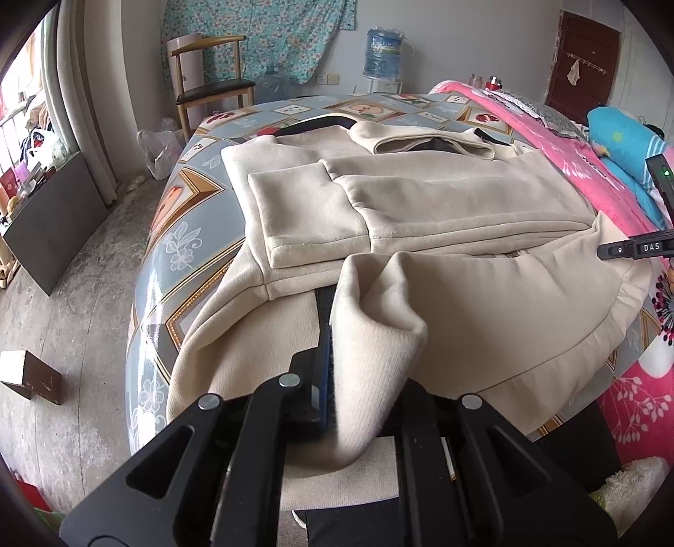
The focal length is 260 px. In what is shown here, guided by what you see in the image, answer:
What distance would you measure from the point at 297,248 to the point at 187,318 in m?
0.084

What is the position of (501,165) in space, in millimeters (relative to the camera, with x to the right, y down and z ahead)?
(218, -140, 276)

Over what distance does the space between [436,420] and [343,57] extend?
2077 millimetres

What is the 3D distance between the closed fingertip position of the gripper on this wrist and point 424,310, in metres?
0.048

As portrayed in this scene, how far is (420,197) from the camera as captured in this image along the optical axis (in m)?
0.195

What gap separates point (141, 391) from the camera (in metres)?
0.111

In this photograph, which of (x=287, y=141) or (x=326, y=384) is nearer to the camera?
(x=326, y=384)

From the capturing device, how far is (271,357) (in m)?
0.123

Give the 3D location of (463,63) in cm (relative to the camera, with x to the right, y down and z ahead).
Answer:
(106.5, -177.3, 149.3)

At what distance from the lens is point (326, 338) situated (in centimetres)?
10.4

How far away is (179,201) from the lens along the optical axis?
0.225 meters

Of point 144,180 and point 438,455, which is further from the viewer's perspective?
point 144,180

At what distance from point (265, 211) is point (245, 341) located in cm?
8.8

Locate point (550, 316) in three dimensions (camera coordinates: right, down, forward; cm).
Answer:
(14.7, 3.2, 13.4)

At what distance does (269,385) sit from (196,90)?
4.928ft

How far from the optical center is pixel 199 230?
0.627ft

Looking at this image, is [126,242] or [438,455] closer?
[438,455]

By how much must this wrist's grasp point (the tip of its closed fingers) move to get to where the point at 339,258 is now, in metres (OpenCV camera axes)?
(0.001, -0.041, 0.024)

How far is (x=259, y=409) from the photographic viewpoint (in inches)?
2.59

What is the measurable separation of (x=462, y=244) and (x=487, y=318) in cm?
5.7

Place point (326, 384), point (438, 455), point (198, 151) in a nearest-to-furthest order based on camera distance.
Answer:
point (438, 455), point (326, 384), point (198, 151)

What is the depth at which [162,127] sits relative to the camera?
1156 mm

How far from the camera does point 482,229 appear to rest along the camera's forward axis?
0.170m

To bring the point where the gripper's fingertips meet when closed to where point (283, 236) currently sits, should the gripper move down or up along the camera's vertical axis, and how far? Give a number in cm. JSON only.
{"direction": "up", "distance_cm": 5.5}

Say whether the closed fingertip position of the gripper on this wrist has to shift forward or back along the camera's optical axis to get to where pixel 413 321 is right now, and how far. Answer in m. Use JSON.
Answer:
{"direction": "back", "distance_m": 0.040}

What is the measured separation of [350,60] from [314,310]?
79.72 inches

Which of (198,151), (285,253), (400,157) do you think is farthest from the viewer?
(198,151)
